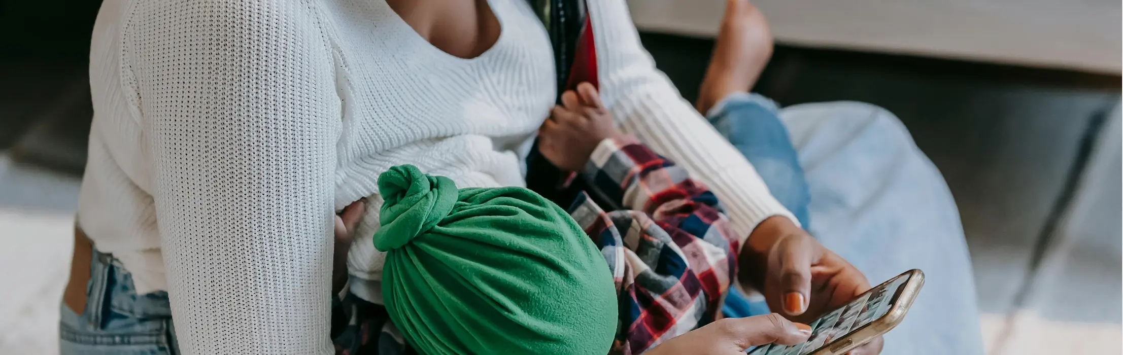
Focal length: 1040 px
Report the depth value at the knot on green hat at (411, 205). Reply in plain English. In this image, the depth of the knot on green hat at (411, 205) is roughly 65.9 centimetres.
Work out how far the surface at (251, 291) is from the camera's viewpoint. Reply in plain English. The distance from the camera to the surface at (251, 291) is 68.9 centimetres.
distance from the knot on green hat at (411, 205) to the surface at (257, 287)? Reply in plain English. The surface at (257, 287) lies at a distance from the knot on green hat at (411, 205) of about 12.4 centimetres.
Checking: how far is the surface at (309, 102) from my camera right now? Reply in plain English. The camera sees the surface at (309, 102) at a depth of 66.3 centimetres.
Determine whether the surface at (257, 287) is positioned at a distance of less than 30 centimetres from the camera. no
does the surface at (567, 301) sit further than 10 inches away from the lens yes
